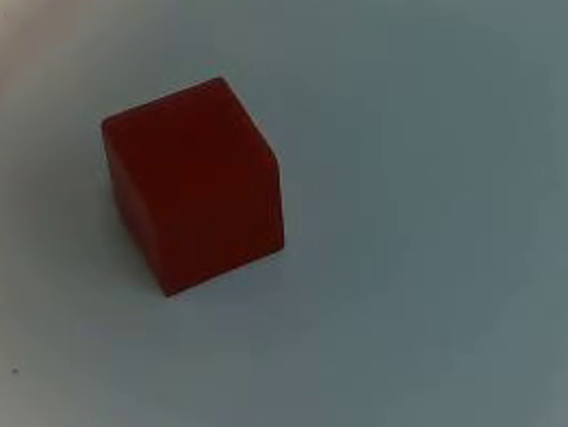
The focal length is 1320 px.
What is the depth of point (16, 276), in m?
0.495
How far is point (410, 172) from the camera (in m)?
0.533
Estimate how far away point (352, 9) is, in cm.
59.9
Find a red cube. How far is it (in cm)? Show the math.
Pixel: (196, 176)
Edge pixels: (162, 98), (231, 266)
Apparent span = sqrt((231 - 162)^2 + (266 - 98)^2) = 182 px
Actual span: about 6.7 cm
Distance = focal length * actual span / apparent span = 1320 * 6.7 / 182 = 48.6 cm
